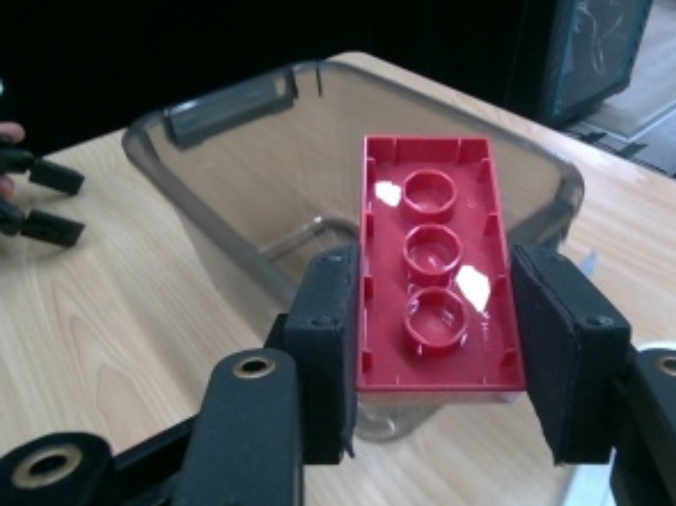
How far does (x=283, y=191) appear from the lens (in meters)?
0.41

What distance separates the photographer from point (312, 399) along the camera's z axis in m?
0.07

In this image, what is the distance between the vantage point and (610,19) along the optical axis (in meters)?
1.57

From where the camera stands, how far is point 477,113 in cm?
55.9

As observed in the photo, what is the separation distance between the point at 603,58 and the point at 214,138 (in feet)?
5.74

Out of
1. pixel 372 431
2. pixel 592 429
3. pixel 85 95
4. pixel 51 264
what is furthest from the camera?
pixel 85 95

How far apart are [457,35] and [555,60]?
31.2 centimetres

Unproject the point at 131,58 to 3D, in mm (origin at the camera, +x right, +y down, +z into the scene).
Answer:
(-417, -398, 1070)

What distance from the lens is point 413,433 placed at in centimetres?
28.0

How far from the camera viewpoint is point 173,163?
339 millimetres

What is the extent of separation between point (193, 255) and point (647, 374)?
391mm

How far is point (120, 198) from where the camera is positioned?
49.1 centimetres

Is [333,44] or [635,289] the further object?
[333,44]

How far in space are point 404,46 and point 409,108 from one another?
1401 millimetres

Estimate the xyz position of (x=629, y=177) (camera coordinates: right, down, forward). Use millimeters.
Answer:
(274, -72, 441)

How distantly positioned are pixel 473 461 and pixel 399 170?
0.660 ft

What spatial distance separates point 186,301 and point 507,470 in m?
0.25

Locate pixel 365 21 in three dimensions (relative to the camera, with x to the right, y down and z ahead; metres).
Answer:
(0.082, -0.671, 1.443)

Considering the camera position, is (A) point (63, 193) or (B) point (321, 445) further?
(A) point (63, 193)

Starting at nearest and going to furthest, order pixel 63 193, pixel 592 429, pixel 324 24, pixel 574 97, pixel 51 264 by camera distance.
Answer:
pixel 592 429, pixel 51 264, pixel 63 193, pixel 324 24, pixel 574 97

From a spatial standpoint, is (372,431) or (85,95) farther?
(85,95)

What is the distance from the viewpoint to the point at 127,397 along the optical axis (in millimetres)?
324

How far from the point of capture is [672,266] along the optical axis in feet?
1.16
